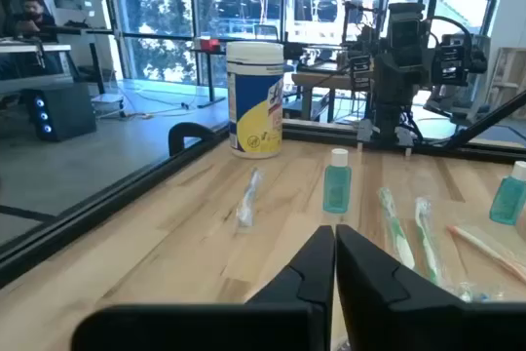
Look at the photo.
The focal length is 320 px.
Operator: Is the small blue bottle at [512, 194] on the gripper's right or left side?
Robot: Right.
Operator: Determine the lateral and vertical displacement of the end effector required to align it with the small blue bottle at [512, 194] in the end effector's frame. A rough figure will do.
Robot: 0.27 m to the right, then 0.11 m down.
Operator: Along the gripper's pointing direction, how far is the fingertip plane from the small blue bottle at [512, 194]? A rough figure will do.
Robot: 0.30 m.
